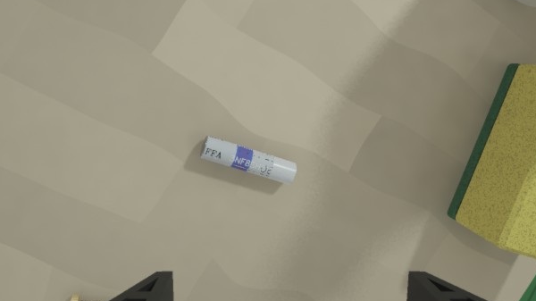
(1) Move the jaws to point at the sponge near (x=522, y=167): how far each way? I need it in cm.
Solution: right by 11.1, up by 0.3
(2) Vertical offset of the battery near (x=247, y=160) w.r.t. gripper axis, gripper frame. I need it in cm.
Solution: up by 0.5
(3) sideways move needed to align with the battery near (x=247, y=160)? I need it in cm.
Solution: left by 1.1
(4) How much reach is still needed along the approach axis to get level with the battery near (x=247, y=160)? I need it in cm. Just the number.
Solution: 9.2
